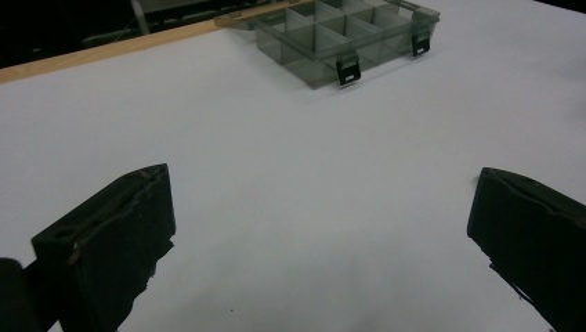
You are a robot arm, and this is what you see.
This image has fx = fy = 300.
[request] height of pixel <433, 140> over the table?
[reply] about 0.0 centimetres
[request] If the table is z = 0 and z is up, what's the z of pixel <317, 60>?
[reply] about 3.6 centimetres
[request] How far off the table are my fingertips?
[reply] about 9.3 centimetres
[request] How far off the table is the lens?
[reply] about 18.1 centimetres
